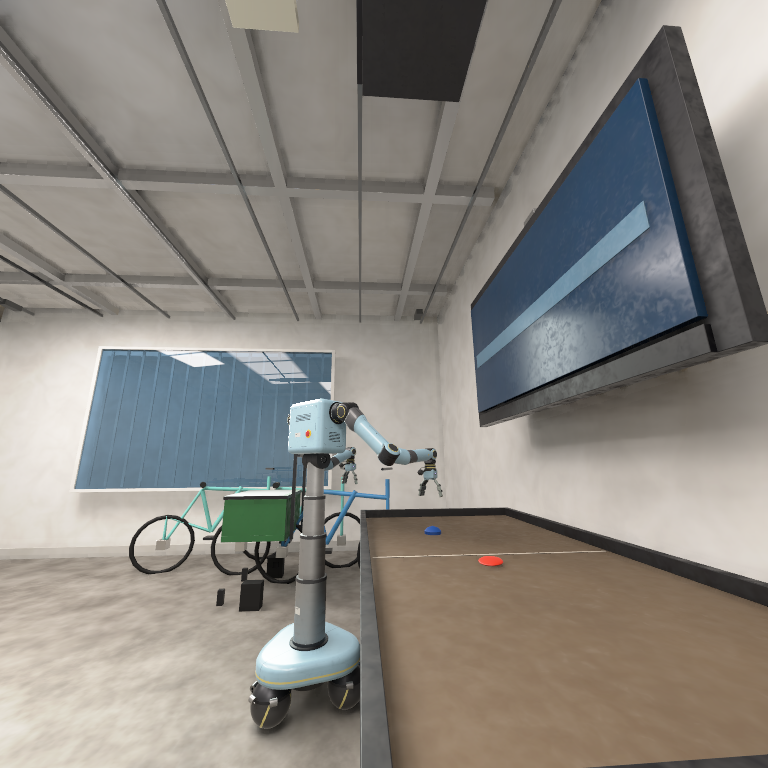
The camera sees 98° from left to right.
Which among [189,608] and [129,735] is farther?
[189,608]

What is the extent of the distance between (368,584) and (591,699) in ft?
1.72

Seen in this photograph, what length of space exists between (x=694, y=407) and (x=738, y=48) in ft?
4.13

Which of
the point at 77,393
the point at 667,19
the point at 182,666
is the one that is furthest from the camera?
the point at 77,393

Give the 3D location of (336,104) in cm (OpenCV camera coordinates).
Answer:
(-33.3, -196.0, 233.6)

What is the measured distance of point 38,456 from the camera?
4.77 meters

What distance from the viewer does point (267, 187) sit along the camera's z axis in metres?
2.88

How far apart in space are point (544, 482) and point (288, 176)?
10.622 ft

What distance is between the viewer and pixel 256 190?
291.1cm

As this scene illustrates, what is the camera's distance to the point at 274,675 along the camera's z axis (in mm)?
1485

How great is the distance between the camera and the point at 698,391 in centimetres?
127.9

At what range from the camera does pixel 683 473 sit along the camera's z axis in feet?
4.38

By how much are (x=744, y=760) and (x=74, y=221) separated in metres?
5.15

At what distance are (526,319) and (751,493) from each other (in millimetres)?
1087

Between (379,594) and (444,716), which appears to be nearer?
(444,716)

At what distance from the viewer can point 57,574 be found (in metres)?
3.65

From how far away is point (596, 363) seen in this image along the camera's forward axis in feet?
4.26

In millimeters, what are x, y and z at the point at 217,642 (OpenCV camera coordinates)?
(-1109, 1721, 2218)

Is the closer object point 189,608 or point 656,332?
point 656,332

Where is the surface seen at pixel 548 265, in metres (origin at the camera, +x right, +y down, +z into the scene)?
(0.788, -0.568, 1.596)

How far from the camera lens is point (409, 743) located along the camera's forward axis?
0.45 meters

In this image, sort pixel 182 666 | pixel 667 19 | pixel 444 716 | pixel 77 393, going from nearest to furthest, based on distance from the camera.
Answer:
pixel 444 716 → pixel 667 19 → pixel 182 666 → pixel 77 393

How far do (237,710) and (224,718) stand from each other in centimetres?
6.4
